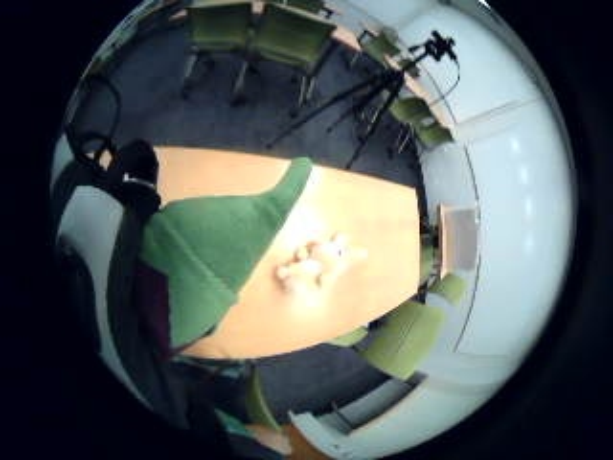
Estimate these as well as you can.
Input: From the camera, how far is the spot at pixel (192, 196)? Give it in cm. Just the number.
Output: 21.4
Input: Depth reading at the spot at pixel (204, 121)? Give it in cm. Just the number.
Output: 78.8
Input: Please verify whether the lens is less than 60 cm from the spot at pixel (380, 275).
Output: yes
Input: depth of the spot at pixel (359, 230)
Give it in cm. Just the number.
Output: 38.1
